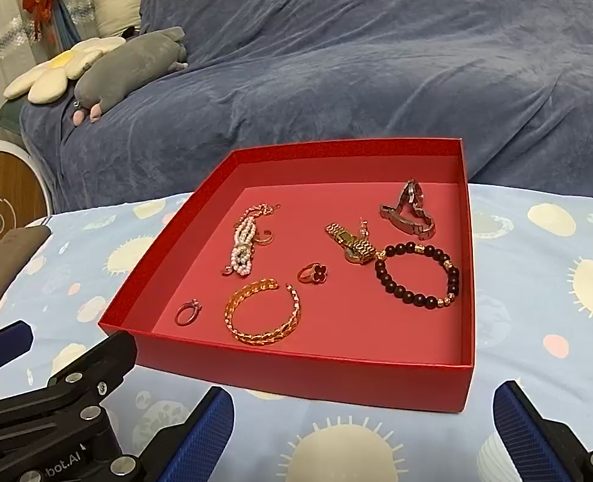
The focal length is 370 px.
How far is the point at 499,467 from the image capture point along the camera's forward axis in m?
0.143

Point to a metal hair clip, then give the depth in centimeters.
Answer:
[412,209], 31.7 centimeters

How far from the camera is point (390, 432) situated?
177 mm

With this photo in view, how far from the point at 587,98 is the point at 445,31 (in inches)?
17.89

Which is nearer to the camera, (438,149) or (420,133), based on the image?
(438,149)

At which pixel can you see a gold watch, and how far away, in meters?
(351, 244), 0.292 meters

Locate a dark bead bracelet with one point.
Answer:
(418,274)

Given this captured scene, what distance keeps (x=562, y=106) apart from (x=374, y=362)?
732 millimetres

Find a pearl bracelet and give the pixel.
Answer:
(243,248)

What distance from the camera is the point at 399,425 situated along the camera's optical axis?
179 mm

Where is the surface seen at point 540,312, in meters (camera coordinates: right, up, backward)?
(0.164, -0.046, -0.208)

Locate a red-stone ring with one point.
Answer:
(312,274)

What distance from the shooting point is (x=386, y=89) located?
0.698 m

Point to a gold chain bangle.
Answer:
[262, 313]

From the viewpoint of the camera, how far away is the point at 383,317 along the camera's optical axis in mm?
239

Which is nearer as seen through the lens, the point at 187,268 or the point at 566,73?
the point at 187,268

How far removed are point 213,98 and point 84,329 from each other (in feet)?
2.279

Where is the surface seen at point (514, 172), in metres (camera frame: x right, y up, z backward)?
(0.440, 0.154, -0.660)

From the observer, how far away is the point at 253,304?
27.7 cm

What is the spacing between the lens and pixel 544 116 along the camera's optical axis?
0.600 metres

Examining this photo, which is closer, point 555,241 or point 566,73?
point 555,241

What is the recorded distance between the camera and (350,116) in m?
0.737

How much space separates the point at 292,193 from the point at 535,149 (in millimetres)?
558
